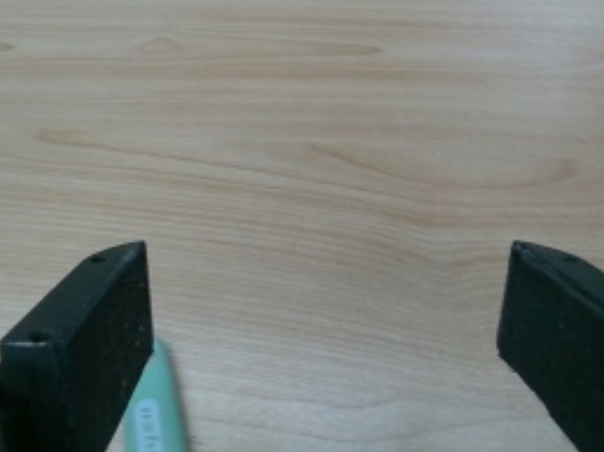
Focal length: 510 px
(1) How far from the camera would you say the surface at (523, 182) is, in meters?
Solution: about 0.189 m
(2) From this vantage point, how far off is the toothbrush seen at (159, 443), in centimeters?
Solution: about 13.9 cm
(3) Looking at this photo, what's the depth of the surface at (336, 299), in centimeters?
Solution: about 16.9 cm
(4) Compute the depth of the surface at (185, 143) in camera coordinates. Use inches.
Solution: about 8.1 in
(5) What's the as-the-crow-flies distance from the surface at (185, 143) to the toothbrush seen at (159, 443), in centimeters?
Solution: about 11.7 cm
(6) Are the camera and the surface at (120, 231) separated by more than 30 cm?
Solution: no
